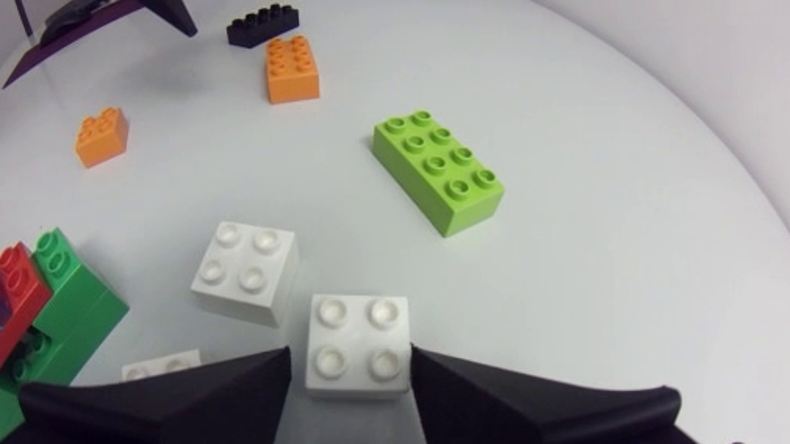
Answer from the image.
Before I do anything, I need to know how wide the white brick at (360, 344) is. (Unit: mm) About 32 mm.
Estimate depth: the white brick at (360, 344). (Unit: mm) About 107 mm.
